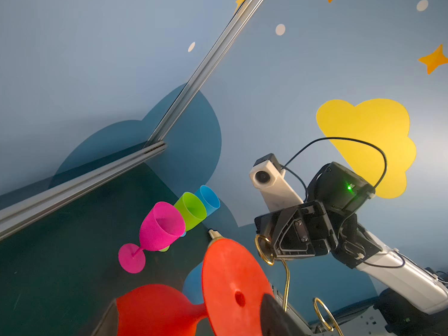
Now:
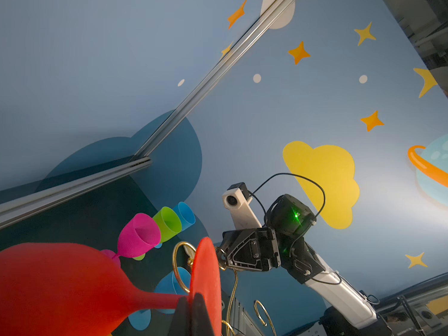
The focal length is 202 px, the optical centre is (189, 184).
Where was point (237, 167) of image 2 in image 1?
[261, 140]
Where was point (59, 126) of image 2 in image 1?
[56, 110]
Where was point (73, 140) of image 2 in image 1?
[77, 127]
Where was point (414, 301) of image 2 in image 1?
out of view
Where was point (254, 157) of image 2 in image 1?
[281, 126]
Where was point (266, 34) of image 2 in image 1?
out of view
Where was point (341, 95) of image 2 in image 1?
[391, 32]
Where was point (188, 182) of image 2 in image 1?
[208, 163]
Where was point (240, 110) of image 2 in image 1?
[261, 73]
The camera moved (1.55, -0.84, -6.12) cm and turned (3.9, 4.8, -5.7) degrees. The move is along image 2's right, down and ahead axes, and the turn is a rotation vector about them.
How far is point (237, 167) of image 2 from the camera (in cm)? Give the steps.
Same point in image 1: (261, 140)
Lens distortion: small
With the camera's turn undone = (261, 140) rotated by (-3.9, -4.8, 5.7) degrees = (245, 161)
Disparity in x = 245 - 237 = 8 px, too small to triangulate
Depth ≈ 76.7 cm
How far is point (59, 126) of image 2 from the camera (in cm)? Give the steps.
Same point in image 1: (56, 110)
Lens distortion: small
With the camera's turn undone = (56, 110) rotated by (-3.9, -4.8, 5.7) degrees = (42, 107)
Disparity in y = 107 - 126 = -19 px
Pixels from centre = 107 - 184 = -77 px
Depth = (focal length · move down - pixels from centre · move ahead) / disparity = (202 · (-0.84) - (-77) · (-6.12)) / (-19) = (-169.68 - 471.24) / (-19) = -640.92 / (-19) = 33.7 cm
